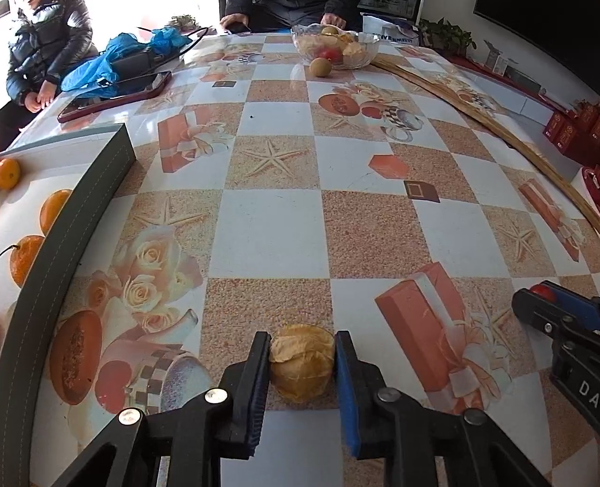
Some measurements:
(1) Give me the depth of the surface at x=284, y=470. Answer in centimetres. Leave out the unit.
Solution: 9.1
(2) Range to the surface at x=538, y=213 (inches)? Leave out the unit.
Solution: 7.9
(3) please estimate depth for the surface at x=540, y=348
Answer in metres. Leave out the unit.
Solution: 0.126
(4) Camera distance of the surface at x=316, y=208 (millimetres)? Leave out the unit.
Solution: 177
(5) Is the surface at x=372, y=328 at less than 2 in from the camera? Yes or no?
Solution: No.
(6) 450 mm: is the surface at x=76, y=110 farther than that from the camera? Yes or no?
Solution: No.
